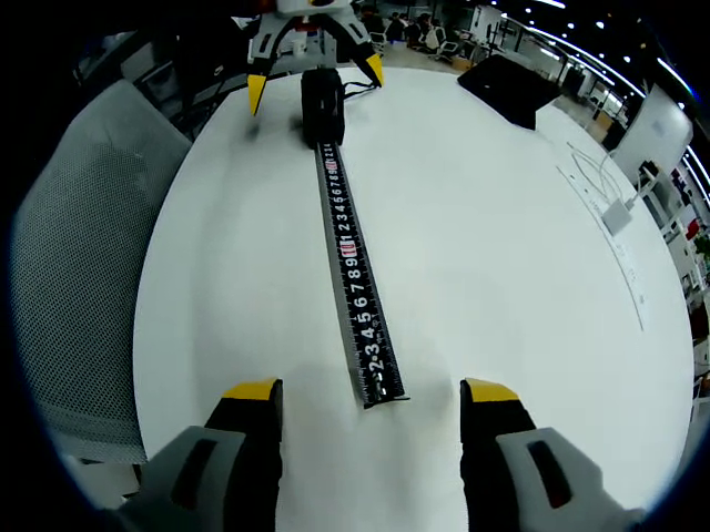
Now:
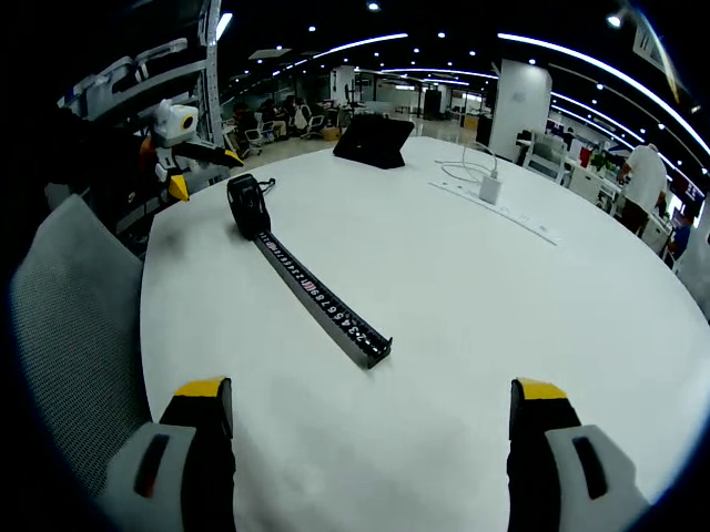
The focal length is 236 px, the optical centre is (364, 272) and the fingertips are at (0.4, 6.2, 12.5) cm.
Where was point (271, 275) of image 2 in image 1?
[313, 206]
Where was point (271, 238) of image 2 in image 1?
[335, 155]
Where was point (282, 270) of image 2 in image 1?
[326, 208]
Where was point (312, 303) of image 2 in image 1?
[339, 277]
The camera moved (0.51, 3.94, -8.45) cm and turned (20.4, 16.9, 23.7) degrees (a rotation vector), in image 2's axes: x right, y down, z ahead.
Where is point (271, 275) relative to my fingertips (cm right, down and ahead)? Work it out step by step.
Match in image 1: (313, 206)
Lens distortion: small
Corrected for the turn = (313, 206) rotated by (-20.4, -16.9, -23.7) degrees = (228, 331)
Shift in y = 331 - 275 = 56 px
Pixels from centre = 331 - 272 = 59 px
Depth = (focal length * move down - pixels from centre * move ahead) / shift = (236 * 3.94 - 59 * (-8.45)) / 56 = (929.84 - (-498.55)) / 56 = 1428.39 / 56 = 25.5 cm
Right of the camera: about -10.6 cm
Down from the camera: about 0.4 cm
From the fingertips = (right, down, depth) - fingertips = (-10.6, 0.4, 25.5) - (0.4, 6.2, 12.5) = (-11.0, -5.8, 13.0) cm
Between the fingers? no
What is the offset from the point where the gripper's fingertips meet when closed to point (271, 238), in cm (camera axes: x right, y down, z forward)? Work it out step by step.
Match in image 1: (335, 155)
Lens distortion: too large to triangulate
Depth by eye: about 30.1 cm
Right of the camera: about -12.6 cm
Down from the camera: about -4.5 cm
From the fingertips = (right, down, depth) - fingertips = (-12.6, -4.5, 30.1) - (0.4, 6.2, 12.5) = (-13.0, -10.7, 17.6) cm
Between the fingers? no
